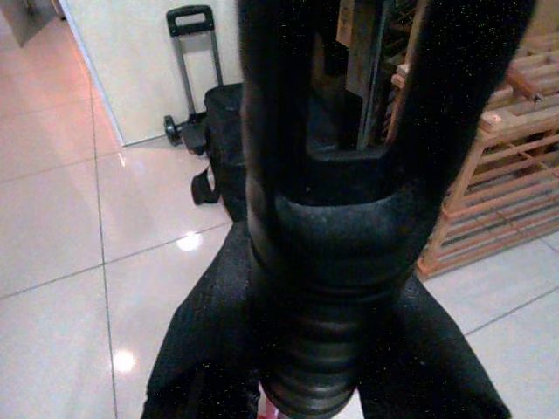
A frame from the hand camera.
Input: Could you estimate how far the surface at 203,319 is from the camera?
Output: about 6.0 centimeters
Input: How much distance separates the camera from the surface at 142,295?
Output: about 86.5 centimeters
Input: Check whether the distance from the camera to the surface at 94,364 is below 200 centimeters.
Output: yes
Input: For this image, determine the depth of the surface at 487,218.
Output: about 89.0 centimeters
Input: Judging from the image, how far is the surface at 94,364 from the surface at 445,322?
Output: about 87.8 centimeters
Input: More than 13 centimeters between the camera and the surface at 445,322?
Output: no
